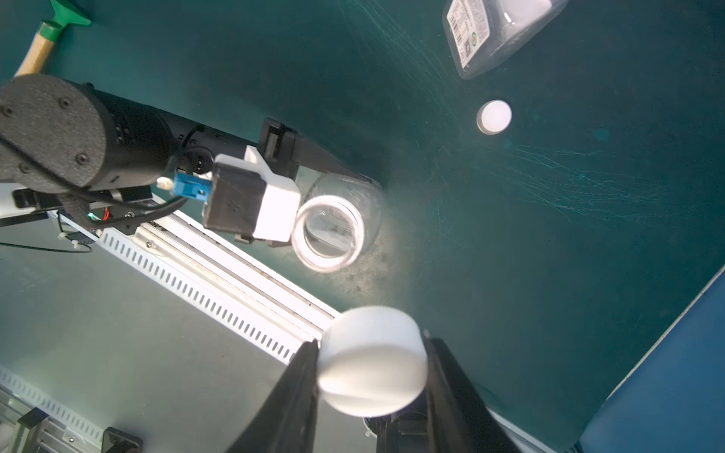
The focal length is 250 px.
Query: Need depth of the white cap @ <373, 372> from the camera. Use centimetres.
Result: approximately 7.9 cm
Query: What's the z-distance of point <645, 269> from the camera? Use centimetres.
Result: approximately 35.3 cm
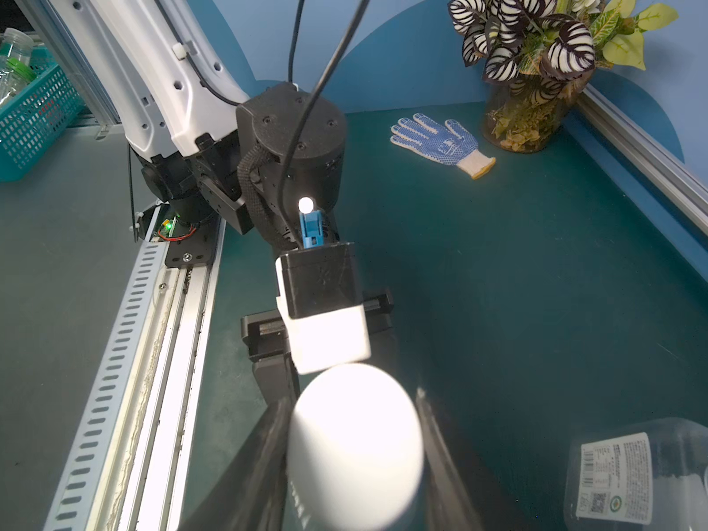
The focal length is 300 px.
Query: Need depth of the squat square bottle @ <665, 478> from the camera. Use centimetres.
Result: approximately 22.1 cm
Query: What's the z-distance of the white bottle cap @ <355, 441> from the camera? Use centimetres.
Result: approximately 8.5 cm
